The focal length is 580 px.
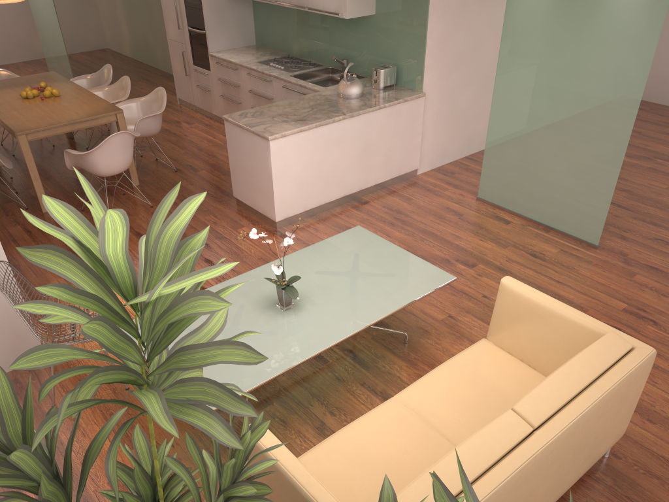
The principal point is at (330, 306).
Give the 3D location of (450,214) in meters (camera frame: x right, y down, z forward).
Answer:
(1.17, -0.91, 5.62)

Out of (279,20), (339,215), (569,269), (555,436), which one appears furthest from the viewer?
(279,20)

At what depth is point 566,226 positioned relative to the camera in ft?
17.1

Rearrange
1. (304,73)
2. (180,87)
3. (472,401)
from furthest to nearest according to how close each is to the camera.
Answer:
(180,87) > (304,73) > (472,401)

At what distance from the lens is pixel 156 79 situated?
385 inches

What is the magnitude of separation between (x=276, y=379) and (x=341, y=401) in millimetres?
468

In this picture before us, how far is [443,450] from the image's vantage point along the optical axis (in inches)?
108

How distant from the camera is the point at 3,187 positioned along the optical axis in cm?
627

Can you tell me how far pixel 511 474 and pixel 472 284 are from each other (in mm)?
2627

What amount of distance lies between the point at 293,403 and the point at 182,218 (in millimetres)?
2255

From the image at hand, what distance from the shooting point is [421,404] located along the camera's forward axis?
2.99m

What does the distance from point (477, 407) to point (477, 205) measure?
3.27 metres

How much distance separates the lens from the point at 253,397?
1673mm

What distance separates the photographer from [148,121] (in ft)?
19.9

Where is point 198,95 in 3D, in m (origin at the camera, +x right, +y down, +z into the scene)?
(-1.85, -2.96, 8.08)

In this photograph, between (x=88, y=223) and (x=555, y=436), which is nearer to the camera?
(x=88, y=223)

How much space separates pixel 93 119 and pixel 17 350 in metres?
2.83

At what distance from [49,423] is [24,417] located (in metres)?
0.19

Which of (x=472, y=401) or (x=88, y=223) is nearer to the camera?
(x=88, y=223)

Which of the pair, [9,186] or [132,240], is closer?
[132,240]

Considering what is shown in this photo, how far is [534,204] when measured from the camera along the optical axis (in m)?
5.38

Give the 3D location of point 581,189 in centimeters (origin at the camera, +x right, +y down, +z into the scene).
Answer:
(215, -101, 495)

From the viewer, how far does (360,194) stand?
593cm
